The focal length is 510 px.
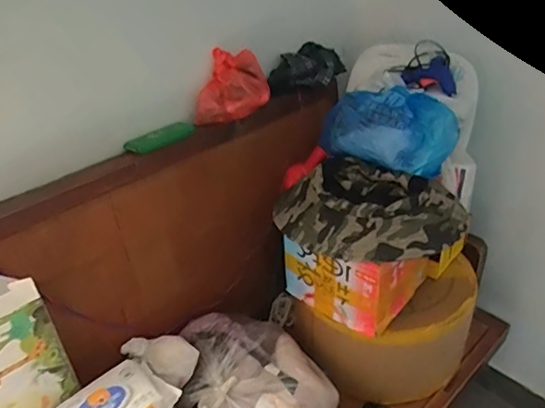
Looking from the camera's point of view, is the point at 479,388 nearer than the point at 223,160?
No

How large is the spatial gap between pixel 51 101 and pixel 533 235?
1.33 meters

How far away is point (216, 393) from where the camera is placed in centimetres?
98.5

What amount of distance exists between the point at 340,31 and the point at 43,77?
2.640 ft

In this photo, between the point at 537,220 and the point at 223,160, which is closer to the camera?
the point at 223,160

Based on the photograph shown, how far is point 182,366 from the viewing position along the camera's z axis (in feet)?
3.29

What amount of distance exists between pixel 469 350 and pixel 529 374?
383mm

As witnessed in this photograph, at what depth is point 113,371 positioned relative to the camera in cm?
95.0

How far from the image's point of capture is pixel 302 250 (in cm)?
102.3

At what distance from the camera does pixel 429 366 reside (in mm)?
1106

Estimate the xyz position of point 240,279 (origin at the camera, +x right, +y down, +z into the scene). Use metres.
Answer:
(-0.076, 0.180, 1.226)

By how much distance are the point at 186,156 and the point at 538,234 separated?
1064 millimetres

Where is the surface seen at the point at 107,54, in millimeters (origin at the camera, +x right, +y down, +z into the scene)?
(-313, -283, 975)

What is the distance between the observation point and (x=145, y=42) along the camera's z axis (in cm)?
103.8

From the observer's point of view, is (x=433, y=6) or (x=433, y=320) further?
(x=433, y=6)

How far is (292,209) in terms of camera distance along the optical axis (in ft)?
3.37

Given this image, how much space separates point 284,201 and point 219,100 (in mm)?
256

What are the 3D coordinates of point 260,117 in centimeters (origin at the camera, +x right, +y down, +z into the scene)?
(-2.8, -19.5, 116.2)

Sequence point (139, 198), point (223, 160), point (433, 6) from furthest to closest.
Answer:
point (433, 6) > point (223, 160) > point (139, 198)

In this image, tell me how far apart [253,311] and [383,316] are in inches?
15.68

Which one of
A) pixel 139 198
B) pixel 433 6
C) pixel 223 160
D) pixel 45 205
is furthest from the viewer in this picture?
pixel 433 6

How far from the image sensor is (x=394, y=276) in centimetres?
96.2

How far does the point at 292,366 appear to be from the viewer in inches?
40.24
